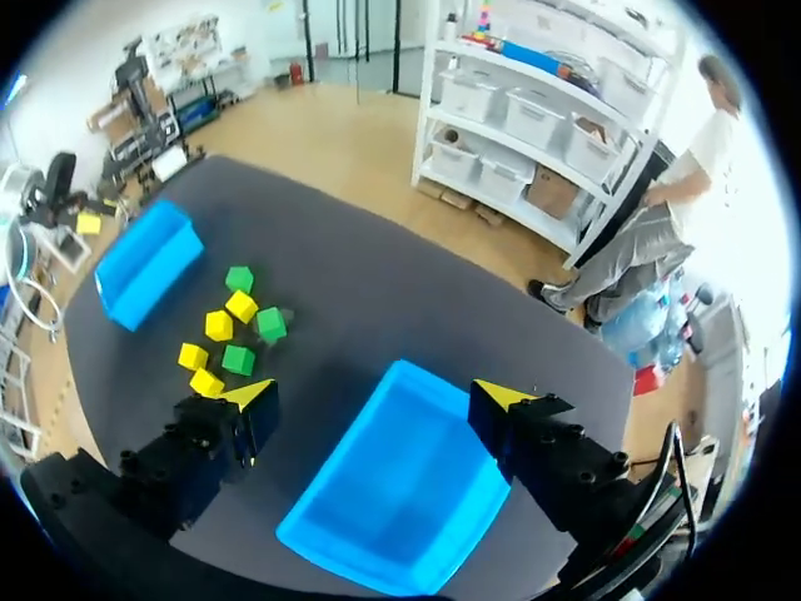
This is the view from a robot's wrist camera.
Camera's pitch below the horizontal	61°
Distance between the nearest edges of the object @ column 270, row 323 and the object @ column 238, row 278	0.05 meters
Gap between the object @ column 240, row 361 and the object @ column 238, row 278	0.09 meters
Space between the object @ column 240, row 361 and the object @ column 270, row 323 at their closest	0.02 meters
